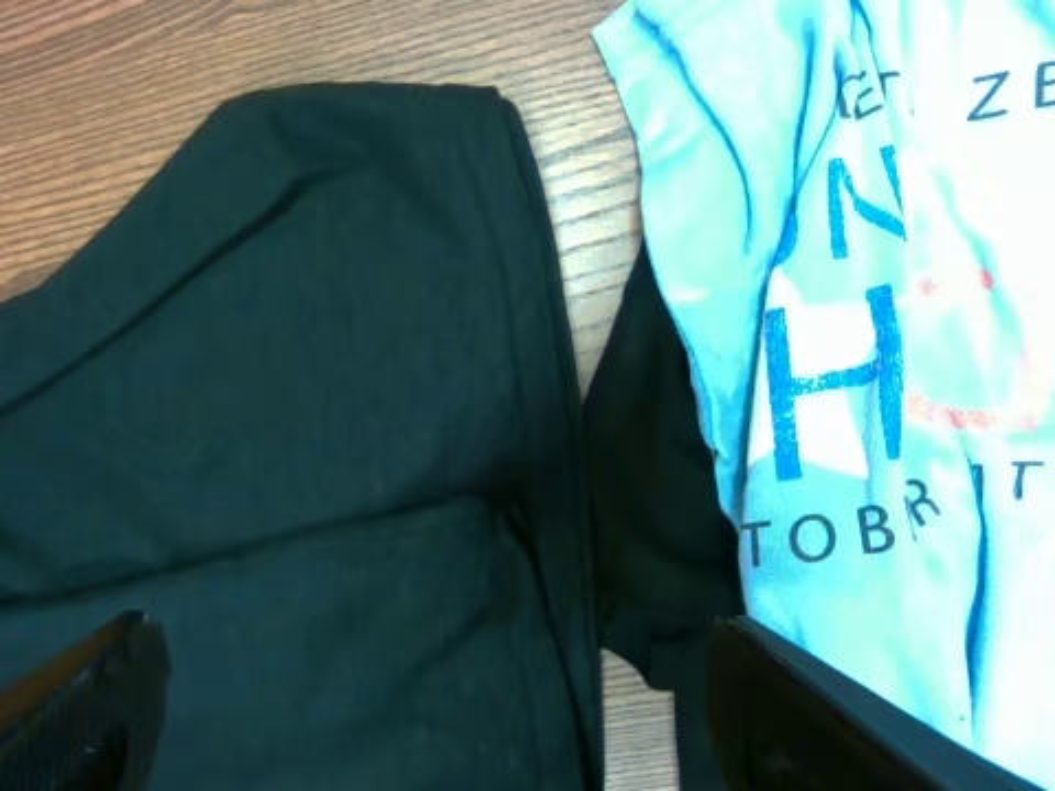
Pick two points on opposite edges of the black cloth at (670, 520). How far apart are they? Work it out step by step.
Real size ≈ 4.5 cm
Edges: (596, 526), (723, 516)
Apparent size = √((723 - 596)² + (526 - 516)²) = 127 px
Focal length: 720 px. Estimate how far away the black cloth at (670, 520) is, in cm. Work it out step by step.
Depth = focal length · real size / apparent size = 720 · 4.5 / 127 = 25.5 cm
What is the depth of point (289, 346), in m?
0.296
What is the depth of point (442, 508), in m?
0.294
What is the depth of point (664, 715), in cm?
28.7
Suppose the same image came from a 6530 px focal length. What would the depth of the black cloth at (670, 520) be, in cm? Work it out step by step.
Depth = focal length · real size / apparent size = 6530 · 4.5 / 127 = 231.4 cm
